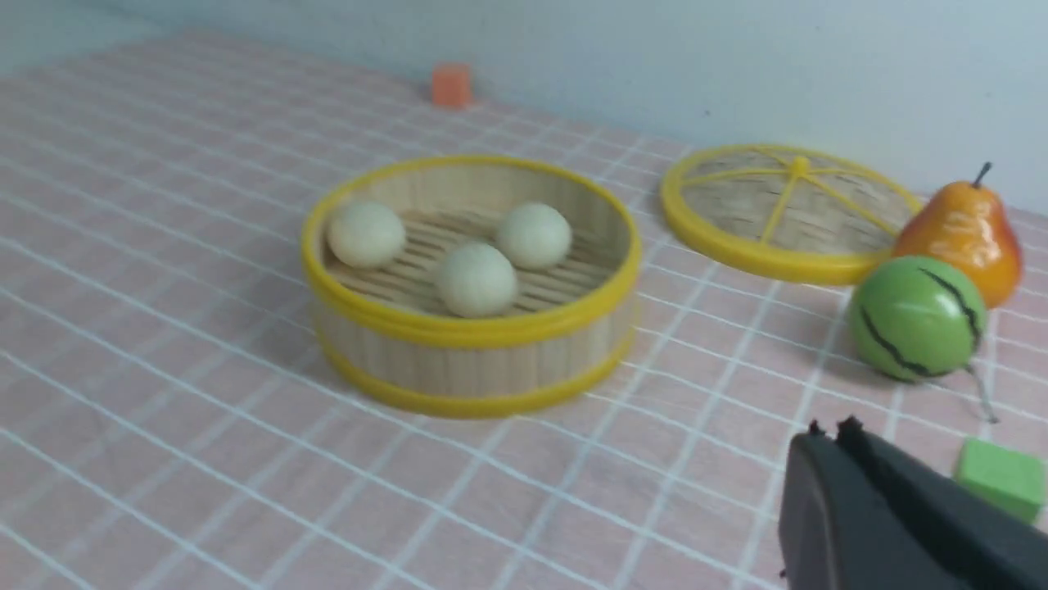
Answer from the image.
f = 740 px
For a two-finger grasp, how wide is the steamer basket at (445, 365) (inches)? 7.7 inches
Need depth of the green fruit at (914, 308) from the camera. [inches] 17.4 inches
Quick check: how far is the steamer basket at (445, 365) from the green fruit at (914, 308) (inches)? 10.9 inches
